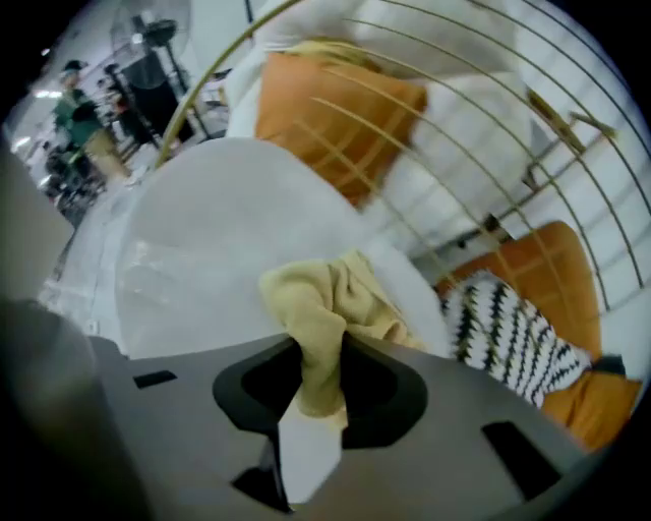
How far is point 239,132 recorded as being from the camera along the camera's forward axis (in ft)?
1.283

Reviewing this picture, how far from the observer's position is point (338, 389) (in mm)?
92

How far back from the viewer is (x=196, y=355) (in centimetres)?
5.8

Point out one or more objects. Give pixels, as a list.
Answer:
- white seat [203,265]
- cloth [323,326]

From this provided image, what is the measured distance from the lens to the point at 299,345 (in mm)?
87

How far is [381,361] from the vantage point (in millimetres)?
65

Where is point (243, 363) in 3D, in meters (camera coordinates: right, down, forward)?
(-0.040, 0.050, 0.060)

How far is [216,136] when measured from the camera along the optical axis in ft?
3.079

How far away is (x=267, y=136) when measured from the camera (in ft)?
1.054

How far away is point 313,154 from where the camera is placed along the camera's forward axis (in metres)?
0.320
